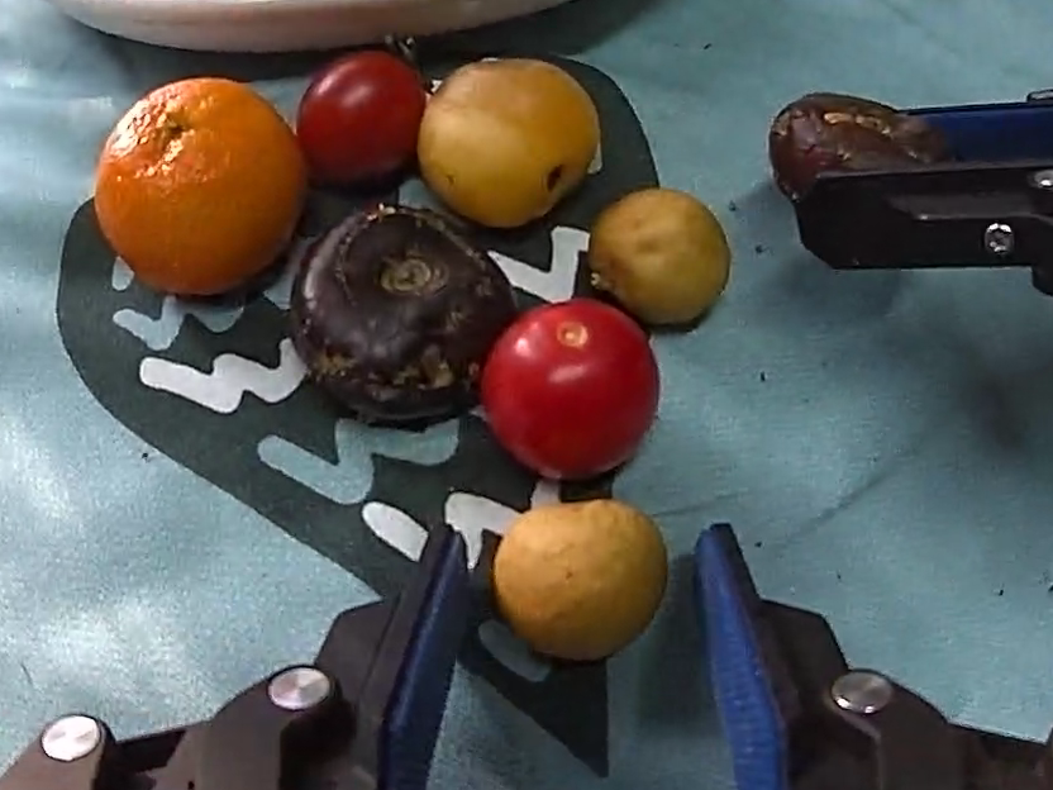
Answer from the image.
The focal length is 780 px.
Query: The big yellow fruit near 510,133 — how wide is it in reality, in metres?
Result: 0.04 m
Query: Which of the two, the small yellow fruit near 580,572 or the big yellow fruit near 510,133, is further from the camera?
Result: the big yellow fruit
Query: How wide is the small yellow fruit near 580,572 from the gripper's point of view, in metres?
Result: 0.03 m
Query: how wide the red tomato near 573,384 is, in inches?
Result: 1 in
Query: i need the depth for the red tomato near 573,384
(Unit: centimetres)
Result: 12 cm
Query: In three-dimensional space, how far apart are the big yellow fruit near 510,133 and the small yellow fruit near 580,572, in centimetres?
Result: 9 cm
